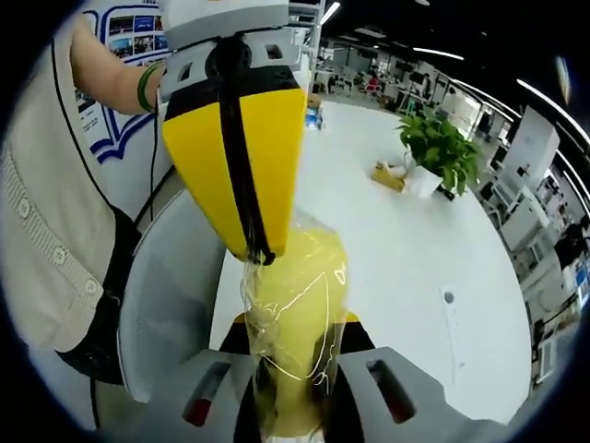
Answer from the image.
Along the viewing direction, how far away is pixel 352,140? Give it in inches. Just the number. -> 36.7
What depth would a depth sensor at the camera report for pixel 164,79? Give it in inches. Just the number. -> 2.4
Need depth of pixel 256,62 from the camera. Give it in inches. Just the number. -> 2.5
What is the distance between the camera and pixel 359,212? Give it in inches. Just the number. -> 22.6
What depth does the camera see pixel 279,115 at? Give it in inches. Just the number. -> 2.2
How much distance lies between pixel 164,79 and pixel 188,354, point to point? Give it in inches. Just the number. -> 17.6
